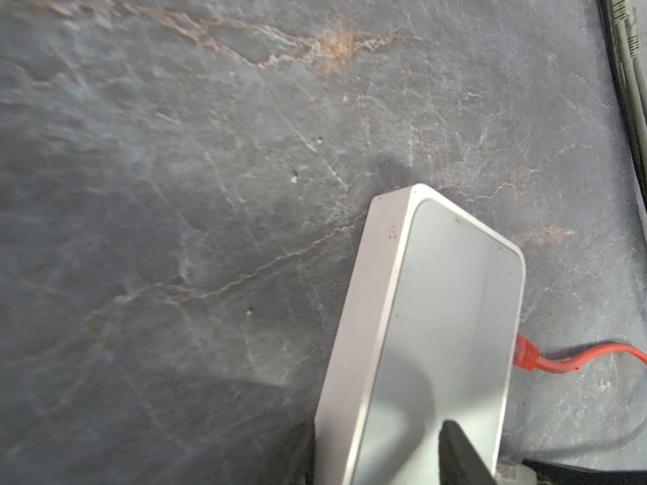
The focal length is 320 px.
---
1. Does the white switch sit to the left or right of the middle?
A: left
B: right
B
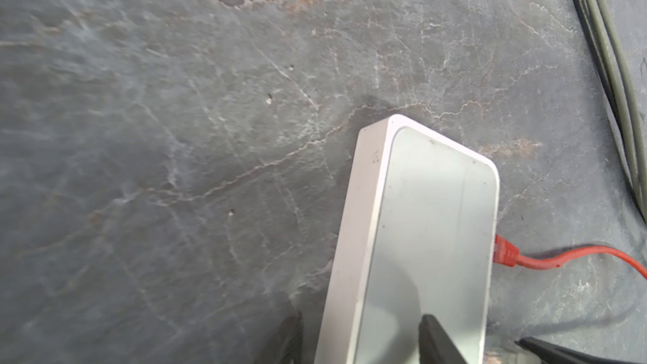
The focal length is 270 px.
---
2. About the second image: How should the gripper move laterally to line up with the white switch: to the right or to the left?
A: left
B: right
B
